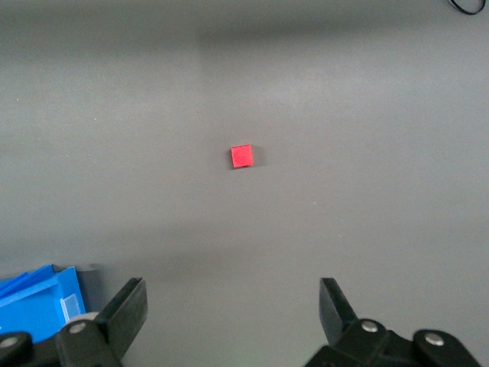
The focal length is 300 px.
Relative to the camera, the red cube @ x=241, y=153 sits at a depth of 55 cm.
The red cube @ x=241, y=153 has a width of 4 cm.
